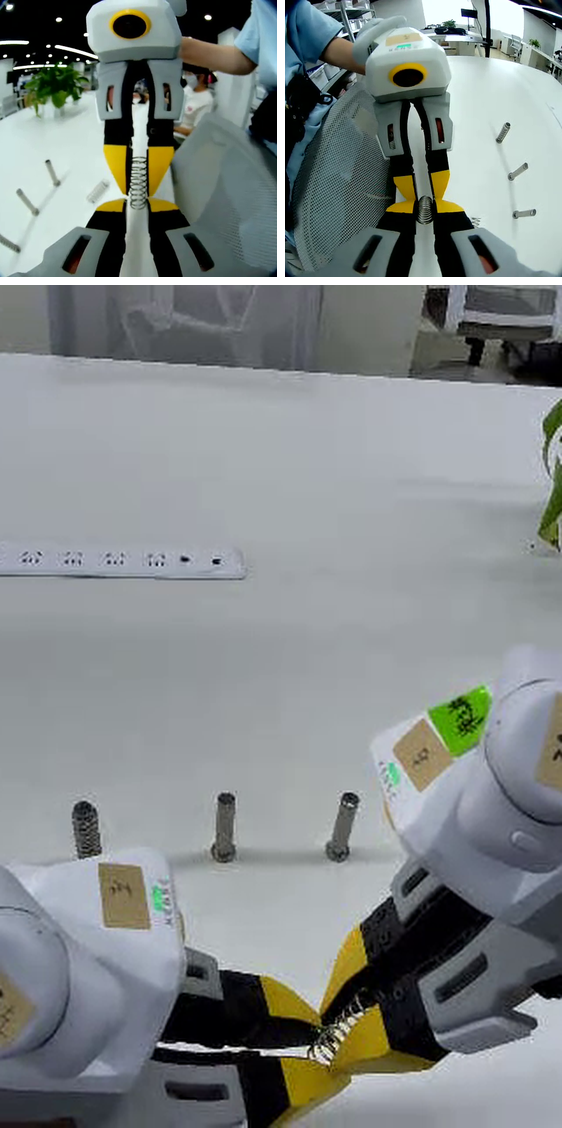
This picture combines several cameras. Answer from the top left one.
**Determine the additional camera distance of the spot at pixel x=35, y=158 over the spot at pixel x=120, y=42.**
Approximately 6.6 inches.

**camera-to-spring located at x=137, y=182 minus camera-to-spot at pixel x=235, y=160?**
Close to -1.6 inches.

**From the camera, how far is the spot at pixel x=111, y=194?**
I'd say 7.8 inches.

